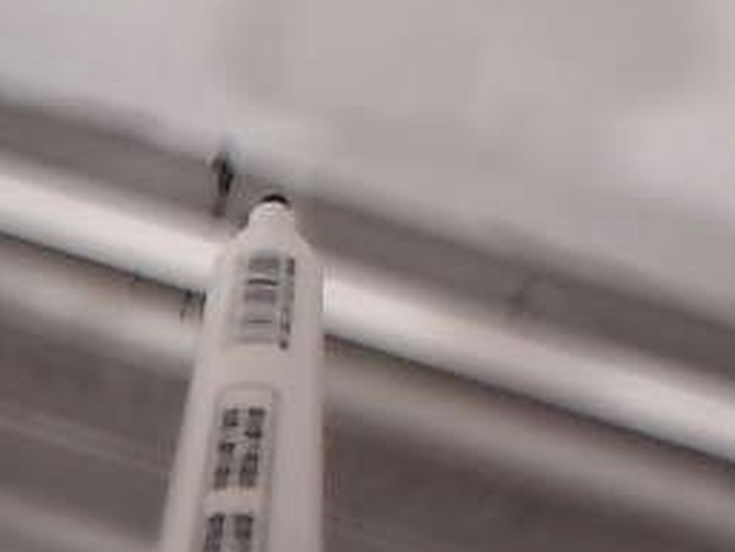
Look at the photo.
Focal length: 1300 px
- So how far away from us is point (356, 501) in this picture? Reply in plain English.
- I'd say 9.9 in.
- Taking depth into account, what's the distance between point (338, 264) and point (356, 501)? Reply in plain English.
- That's roughly 1.8 in.
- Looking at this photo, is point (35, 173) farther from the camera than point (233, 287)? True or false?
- true
